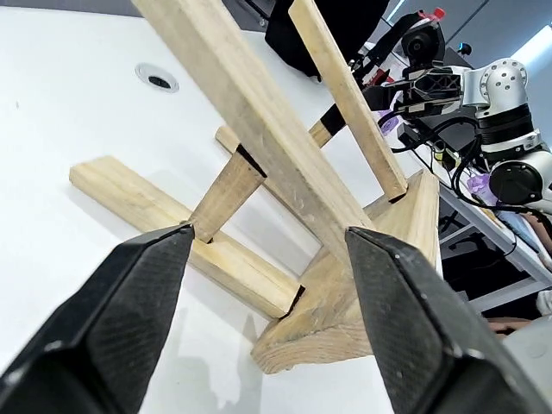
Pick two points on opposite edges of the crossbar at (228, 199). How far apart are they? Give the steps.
True span ~ 2.6 cm
Edge pixels: (211, 186), (239, 207)
Apparent span = sqrt((239 - 211)**2 + (207 - 186)**2) = 35 px
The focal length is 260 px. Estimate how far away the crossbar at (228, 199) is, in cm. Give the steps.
Distance = focal length * true span / apparent span = 260 * 2.6 / 35 = 19.3 cm
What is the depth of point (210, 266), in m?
0.223
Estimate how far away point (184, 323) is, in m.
0.204
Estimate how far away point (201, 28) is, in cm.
11.7
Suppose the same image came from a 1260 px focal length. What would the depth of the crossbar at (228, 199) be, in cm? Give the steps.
Distance = focal length * true span / apparent span = 1260 * 2.6 / 35 = 93.6 cm
